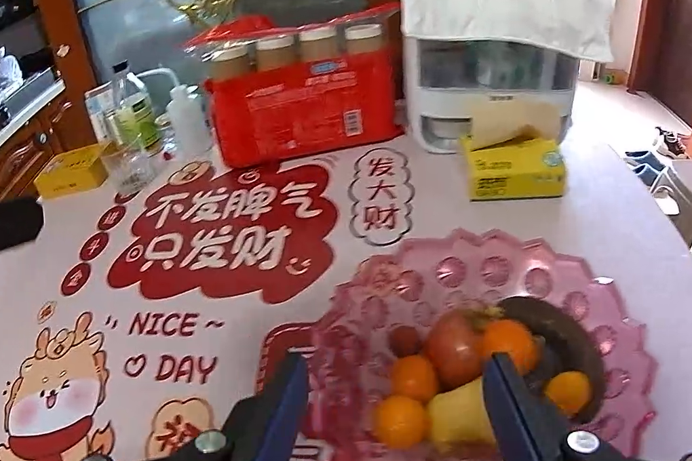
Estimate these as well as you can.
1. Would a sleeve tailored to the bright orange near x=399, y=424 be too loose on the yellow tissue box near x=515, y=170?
no
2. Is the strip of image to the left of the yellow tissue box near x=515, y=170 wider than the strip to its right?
yes
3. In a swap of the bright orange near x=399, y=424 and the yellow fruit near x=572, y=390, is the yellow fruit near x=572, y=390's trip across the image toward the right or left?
left
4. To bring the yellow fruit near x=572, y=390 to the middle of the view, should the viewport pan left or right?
right
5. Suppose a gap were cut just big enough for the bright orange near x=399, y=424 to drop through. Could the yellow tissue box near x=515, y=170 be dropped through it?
no
